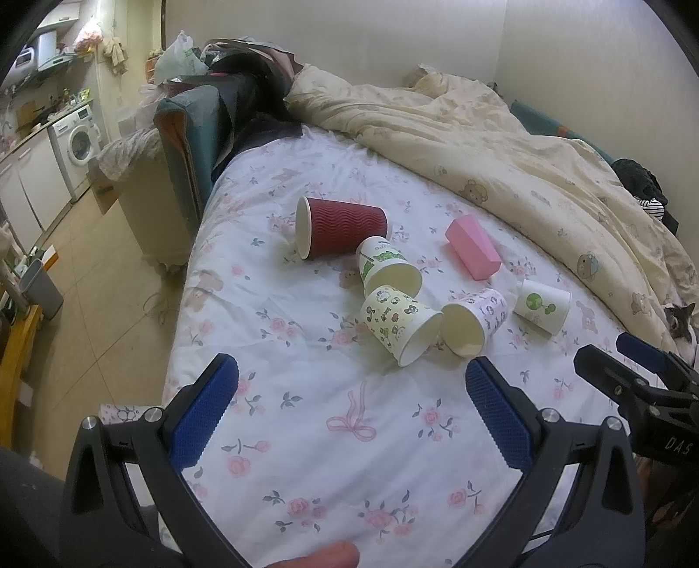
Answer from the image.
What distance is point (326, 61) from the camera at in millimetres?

1136 mm

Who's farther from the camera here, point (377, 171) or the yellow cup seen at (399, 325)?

point (377, 171)

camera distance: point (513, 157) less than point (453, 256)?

no

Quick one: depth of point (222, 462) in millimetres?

176 mm

